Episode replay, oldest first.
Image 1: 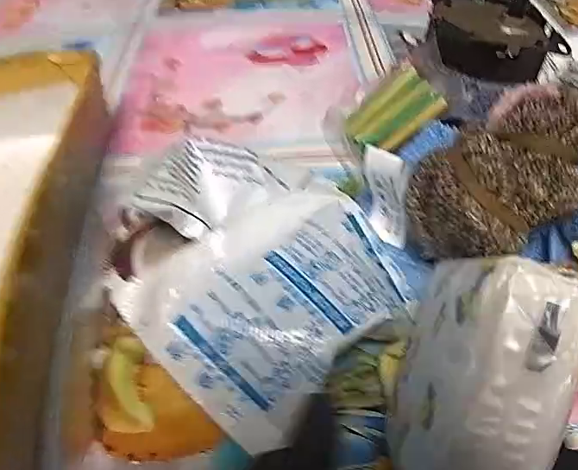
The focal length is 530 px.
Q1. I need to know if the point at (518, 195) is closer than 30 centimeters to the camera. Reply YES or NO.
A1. YES

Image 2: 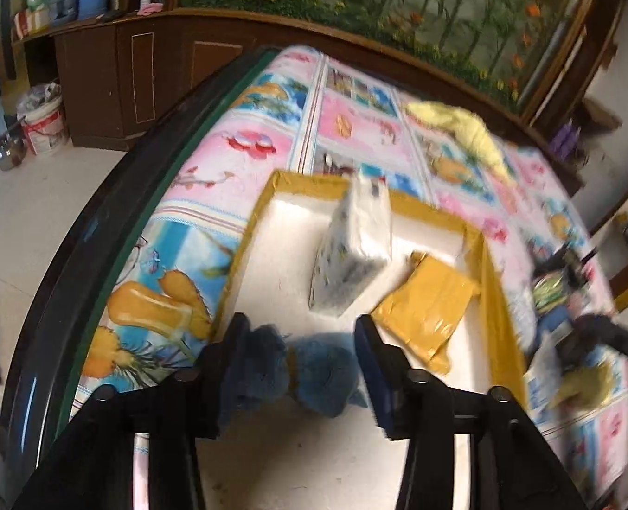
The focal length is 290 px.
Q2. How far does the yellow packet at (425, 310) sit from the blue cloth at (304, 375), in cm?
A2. 8.7

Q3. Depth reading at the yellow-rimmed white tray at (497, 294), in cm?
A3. 17.8

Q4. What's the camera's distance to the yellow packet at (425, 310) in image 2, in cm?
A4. 17.5

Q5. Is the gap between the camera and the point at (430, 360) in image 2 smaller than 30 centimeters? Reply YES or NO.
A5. YES

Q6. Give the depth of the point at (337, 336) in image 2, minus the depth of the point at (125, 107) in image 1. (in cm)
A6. -9.0

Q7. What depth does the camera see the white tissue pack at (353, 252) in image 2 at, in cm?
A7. 12.1

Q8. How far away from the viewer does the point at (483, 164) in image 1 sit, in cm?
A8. 15.1

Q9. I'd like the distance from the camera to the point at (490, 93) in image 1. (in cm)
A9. 21.5

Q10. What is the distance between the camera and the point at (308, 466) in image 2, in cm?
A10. 12.0

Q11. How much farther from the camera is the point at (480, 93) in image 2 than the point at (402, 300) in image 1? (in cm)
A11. 87.1

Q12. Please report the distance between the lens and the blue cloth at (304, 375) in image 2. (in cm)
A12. 15.0

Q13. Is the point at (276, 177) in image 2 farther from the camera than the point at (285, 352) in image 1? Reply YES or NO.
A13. YES

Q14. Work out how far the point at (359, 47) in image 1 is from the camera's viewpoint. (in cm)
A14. 30.1

